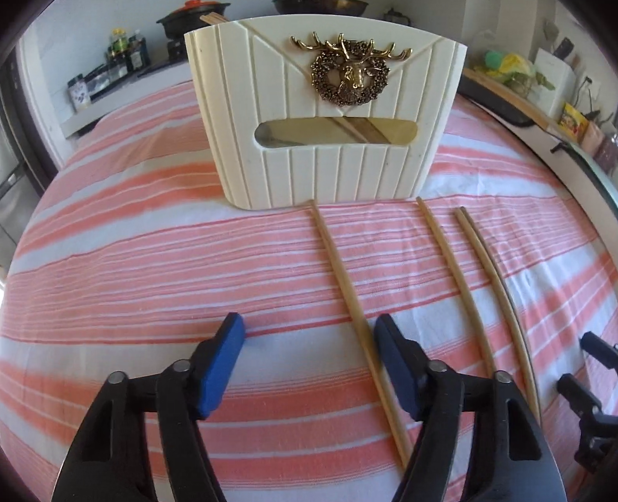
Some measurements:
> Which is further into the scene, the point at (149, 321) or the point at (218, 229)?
point at (218, 229)
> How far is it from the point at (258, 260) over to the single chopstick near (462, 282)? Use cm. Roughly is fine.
13
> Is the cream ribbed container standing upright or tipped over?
It is standing upright on the striped tablecloth.
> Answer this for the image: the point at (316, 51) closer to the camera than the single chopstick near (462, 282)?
yep
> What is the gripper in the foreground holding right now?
It doesn't appear to be holding anything, as its blue-tipped fingers are spread apart.
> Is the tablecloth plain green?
No, it has red and white stripes.
